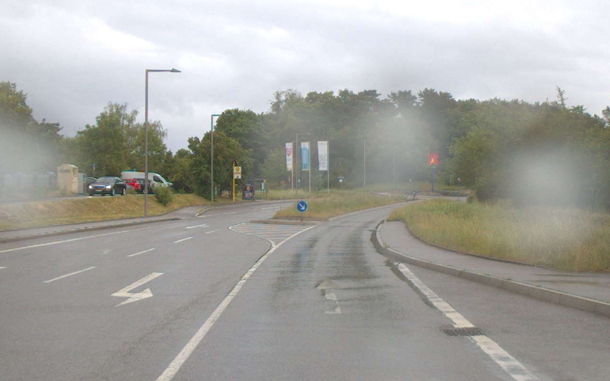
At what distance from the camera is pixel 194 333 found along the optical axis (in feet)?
30.1

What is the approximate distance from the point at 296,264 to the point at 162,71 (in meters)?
13.1

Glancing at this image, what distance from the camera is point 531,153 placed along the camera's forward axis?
50.4m

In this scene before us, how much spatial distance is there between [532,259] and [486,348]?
8.74 metres

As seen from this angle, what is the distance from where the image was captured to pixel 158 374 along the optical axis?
6.85 meters

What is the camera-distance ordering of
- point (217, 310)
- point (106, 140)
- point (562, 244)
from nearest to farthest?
point (217, 310)
point (562, 244)
point (106, 140)

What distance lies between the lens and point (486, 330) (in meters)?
9.59

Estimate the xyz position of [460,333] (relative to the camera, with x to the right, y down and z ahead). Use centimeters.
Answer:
(189, 166, 933)

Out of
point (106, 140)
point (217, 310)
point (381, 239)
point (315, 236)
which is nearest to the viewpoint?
point (217, 310)

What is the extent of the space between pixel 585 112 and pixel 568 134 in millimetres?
2056

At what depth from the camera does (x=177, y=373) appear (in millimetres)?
6918

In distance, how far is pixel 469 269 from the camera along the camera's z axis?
15.8 m

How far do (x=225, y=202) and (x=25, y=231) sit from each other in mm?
49980

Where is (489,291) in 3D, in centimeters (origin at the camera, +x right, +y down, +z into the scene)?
(319, 166, 1319)

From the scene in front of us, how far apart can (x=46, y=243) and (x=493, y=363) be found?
1832 cm

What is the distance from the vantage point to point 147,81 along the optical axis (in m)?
44.8

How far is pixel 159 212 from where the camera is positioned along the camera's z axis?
47.6m

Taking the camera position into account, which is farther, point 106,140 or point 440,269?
point 106,140

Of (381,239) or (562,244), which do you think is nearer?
(562,244)

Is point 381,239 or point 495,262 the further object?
point 381,239

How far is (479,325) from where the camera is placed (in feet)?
32.1

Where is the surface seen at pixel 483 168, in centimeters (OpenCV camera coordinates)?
(1485, -178, 6367)

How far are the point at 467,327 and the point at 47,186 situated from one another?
50.1m
